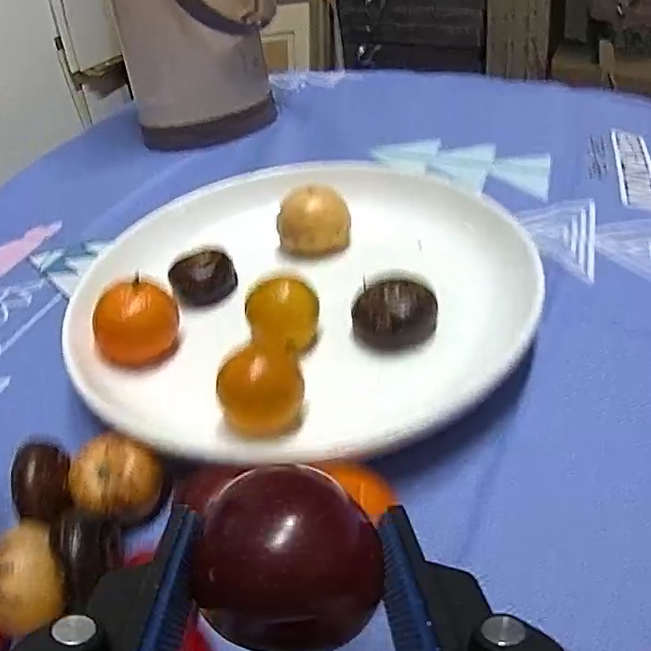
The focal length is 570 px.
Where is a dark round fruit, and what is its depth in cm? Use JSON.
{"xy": [395, 312], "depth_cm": 26.9}
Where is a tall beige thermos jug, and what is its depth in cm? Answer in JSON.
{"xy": [193, 6], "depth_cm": 45.1}
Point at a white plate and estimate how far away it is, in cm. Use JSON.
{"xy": [457, 240], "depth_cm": 33.1}
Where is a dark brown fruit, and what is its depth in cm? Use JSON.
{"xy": [38, 472], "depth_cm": 21.7}
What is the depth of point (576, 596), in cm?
18.1
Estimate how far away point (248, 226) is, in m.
0.386
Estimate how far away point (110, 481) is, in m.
0.225
